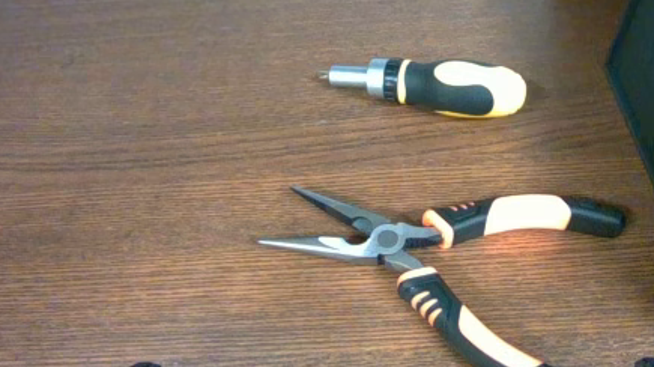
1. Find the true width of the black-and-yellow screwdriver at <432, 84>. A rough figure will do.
1 in
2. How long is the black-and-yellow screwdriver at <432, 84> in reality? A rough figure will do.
5 in
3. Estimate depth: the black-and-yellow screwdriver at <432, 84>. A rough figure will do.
10 in
